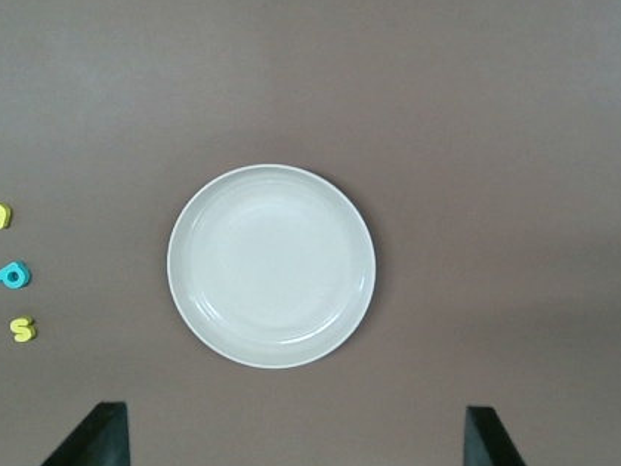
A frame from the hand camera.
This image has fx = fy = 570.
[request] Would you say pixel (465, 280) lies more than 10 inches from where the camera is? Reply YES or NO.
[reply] YES.
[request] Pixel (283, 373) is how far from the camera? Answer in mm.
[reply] 593 millimeters.
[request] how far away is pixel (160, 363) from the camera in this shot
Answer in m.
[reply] 0.603 meters.
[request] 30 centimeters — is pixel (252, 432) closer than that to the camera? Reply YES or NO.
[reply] NO.
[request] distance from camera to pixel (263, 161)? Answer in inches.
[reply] 22.0 inches.
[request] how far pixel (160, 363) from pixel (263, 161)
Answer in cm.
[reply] 23.5 centimeters.
